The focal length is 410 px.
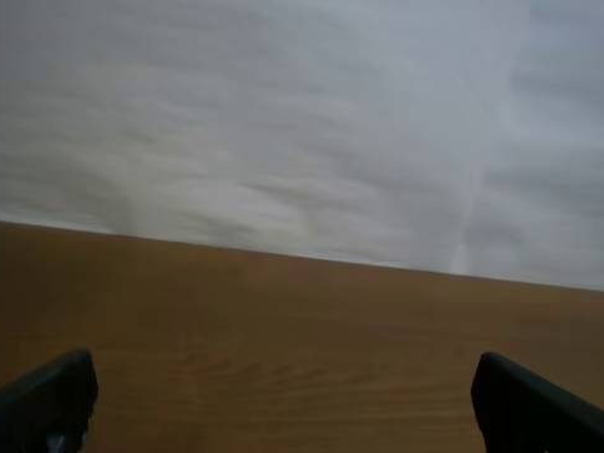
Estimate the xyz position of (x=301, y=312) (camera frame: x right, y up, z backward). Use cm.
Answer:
(-0.2, -10.8, -51.1)

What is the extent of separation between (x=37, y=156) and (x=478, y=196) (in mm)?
674

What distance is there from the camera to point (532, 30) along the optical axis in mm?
546

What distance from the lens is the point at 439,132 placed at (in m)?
0.59

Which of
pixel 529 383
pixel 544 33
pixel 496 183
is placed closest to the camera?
pixel 529 383

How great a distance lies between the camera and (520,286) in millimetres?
663

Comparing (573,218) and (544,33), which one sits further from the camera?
(573,218)

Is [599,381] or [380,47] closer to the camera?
[599,381]

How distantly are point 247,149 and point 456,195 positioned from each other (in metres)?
0.32

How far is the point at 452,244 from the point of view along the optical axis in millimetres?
656

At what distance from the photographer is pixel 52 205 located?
0.63 m

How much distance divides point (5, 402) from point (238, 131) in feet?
1.80

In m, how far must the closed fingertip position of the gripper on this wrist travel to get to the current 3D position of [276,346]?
0.36

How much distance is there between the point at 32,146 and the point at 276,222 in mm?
389

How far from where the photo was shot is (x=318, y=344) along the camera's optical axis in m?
0.46

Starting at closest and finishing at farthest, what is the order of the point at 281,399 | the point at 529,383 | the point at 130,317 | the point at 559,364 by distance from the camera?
the point at 529,383 → the point at 281,399 → the point at 130,317 → the point at 559,364

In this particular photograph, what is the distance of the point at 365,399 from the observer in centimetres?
38.8

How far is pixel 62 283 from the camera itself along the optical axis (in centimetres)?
49.7

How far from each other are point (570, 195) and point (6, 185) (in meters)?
0.87

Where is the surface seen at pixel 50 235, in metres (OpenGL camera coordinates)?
(-0.395, -0.015, -0.616)

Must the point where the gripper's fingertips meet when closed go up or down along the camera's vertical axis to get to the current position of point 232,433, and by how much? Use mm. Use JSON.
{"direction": "down", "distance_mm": 135}

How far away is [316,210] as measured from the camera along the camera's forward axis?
2.085ft

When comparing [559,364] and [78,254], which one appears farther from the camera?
[78,254]

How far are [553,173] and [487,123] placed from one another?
0.13m

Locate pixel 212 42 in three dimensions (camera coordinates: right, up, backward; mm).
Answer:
(-123, 250, -546)

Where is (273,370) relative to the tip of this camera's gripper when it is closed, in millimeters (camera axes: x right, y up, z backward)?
(-24, -109, -312)

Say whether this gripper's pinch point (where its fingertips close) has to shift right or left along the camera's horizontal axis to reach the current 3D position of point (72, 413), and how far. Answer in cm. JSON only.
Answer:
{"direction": "left", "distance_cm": 4.6}
